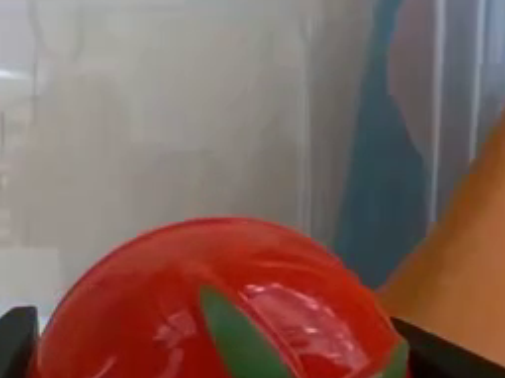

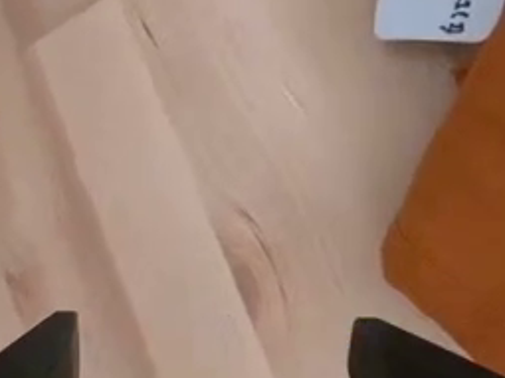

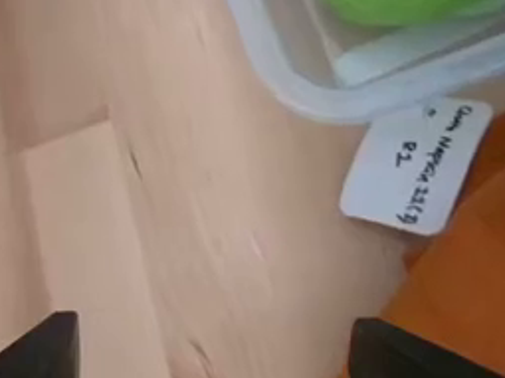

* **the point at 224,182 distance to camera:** 24.1cm
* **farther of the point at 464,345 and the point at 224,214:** the point at 224,214
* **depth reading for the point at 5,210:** 25.3cm
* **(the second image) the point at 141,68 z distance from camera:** 23.5cm
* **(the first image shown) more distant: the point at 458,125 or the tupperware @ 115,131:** the tupperware @ 115,131
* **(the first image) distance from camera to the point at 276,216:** 22.3cm
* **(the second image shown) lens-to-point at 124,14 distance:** 23.6cm
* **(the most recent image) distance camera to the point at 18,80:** 26.2cm
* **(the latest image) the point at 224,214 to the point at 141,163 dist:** 3.9cm
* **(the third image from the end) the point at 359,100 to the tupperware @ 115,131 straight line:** 8.2cm
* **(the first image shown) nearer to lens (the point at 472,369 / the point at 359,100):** the point at 472,369
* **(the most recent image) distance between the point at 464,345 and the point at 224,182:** 9.9cm
